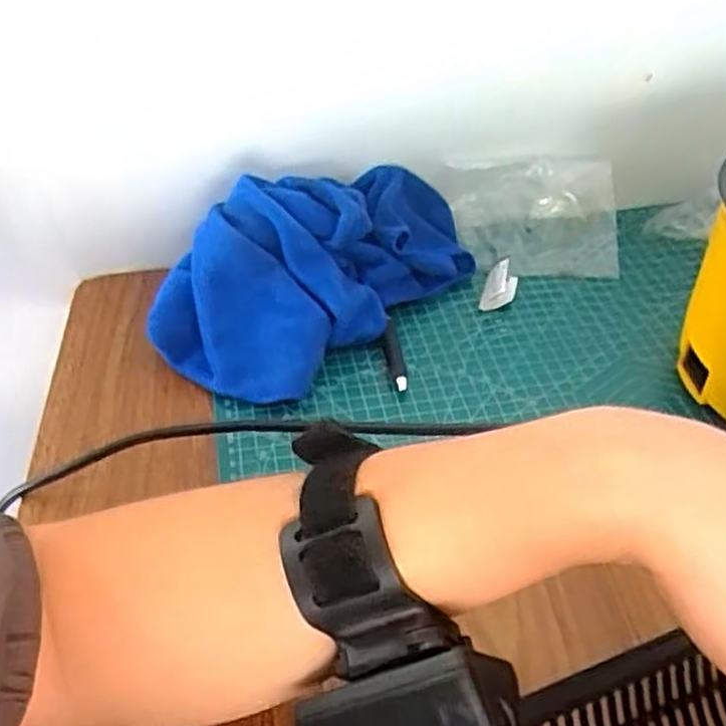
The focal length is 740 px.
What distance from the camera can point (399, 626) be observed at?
24.0 centimetres

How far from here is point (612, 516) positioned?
0.667 ft

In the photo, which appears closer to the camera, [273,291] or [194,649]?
[194,649]

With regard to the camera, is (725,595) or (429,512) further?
(429,512)

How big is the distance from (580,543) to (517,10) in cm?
28.6

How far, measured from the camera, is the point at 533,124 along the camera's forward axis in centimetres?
53.3

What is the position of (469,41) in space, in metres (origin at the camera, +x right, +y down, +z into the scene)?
(0.055, -0.168, 0.394)

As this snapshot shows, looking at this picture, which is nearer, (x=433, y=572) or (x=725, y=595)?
(x=725, y=595)

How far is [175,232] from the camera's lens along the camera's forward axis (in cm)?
55.4

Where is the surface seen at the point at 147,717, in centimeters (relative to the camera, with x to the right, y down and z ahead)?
(-7.9, 12.9, 26.5)

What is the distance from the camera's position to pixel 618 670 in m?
0.28

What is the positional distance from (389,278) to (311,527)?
1.004ft

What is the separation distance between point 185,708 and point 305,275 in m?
0.28

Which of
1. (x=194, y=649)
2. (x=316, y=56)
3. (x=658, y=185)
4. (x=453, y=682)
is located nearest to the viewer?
(x=453, y=682)

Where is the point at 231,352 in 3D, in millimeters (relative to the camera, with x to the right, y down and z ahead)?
(-84, -6, 465)

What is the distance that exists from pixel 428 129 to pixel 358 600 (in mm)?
351

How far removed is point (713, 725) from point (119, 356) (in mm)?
385

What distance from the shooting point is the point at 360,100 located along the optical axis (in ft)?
1.41

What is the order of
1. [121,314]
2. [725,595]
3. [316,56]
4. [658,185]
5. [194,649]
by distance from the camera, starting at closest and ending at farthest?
[725,595] < [194,649] < [316,56] < [121,314] < [658,185]

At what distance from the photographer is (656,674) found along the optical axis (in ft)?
0.96

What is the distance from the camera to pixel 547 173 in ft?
1.84

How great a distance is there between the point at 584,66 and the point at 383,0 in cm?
22.4

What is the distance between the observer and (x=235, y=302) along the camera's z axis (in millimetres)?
464
